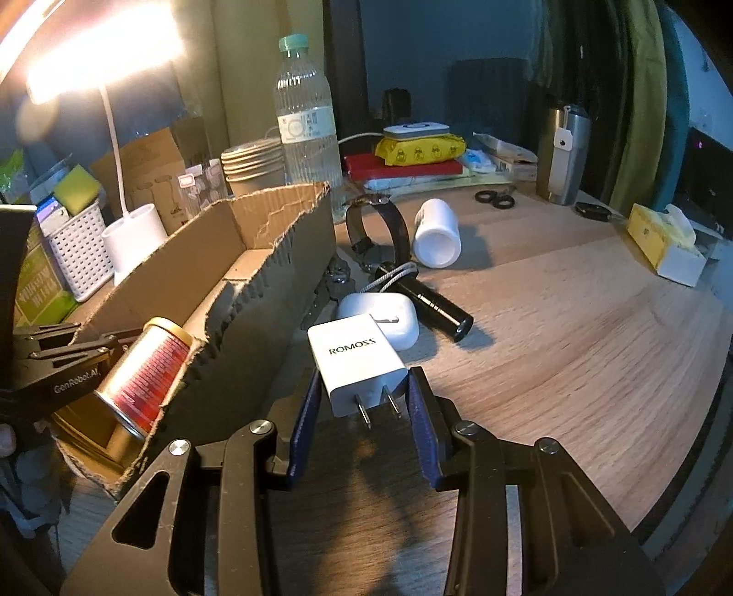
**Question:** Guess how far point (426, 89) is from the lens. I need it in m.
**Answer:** Depth: 0.492 m.

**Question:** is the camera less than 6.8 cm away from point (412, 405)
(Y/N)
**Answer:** N

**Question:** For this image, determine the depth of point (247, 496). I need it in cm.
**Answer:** Depth: 4.9 cm.

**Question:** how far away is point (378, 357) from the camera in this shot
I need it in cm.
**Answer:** I'd estimate 11.4 cm.

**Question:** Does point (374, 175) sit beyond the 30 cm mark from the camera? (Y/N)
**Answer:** Y

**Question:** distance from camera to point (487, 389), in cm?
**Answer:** Close to 15.2 cm.

